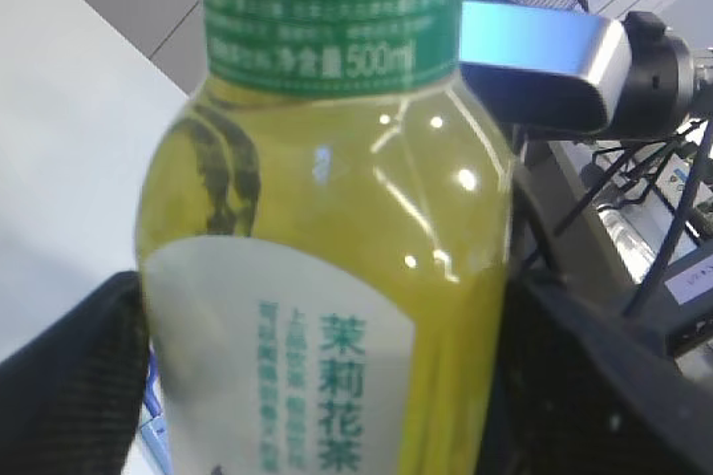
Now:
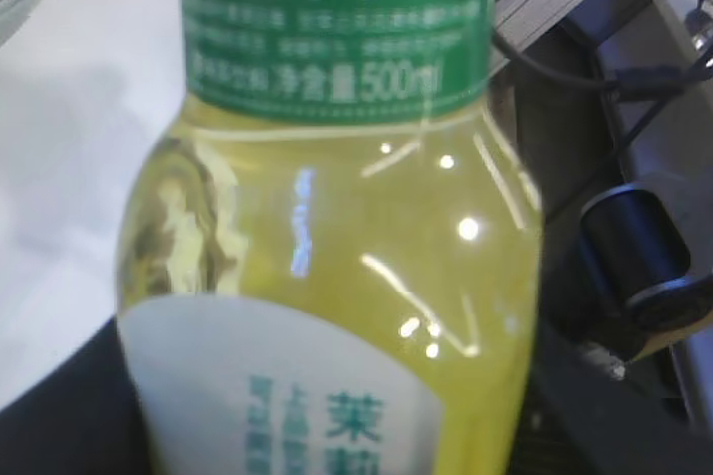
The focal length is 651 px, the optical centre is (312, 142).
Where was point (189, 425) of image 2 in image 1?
moved
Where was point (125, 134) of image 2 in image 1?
[8, 241]
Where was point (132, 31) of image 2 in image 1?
[34, 134]
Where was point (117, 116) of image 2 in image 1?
[2, 221]
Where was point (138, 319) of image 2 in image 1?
on the gripper
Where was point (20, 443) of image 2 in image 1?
on the gripper
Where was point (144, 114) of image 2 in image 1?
[33, 221]
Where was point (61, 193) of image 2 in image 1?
out of view
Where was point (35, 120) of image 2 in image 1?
out of view
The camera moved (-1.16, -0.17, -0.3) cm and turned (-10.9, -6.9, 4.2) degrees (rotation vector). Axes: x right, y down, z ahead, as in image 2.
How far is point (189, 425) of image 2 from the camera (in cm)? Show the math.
Same point in image 1: it moved, so can't triangulate
Estimated depth: about 7.0 cm
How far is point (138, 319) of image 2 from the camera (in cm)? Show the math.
Same point in image 1: it moves with the camera, so can't triangulate
Estimated depth: about 7.5 cm
